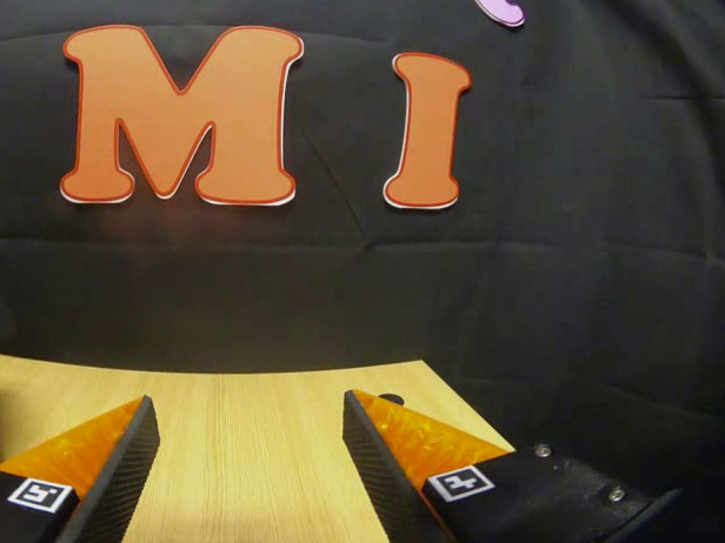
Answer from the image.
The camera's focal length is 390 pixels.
Is the distance from the camera to the wooden table at pixel (245,411) greater than the distance to point (373,348)? Reply YES or NO.
NO.
Is the distance from the camera to point (351,361) greater than the distance to point (255,428)? Reply YES or NO.
YES.
Is the distance from the camera to point (431,4) greater than the distance to point (247,503)? Reply YES or NO.
YES.
How far is point (255,428) to the wooden table at pixel (245,411)?
~4.8 centimeters.
Let me know the depth of point (137,44).
~36.5 centimeters.
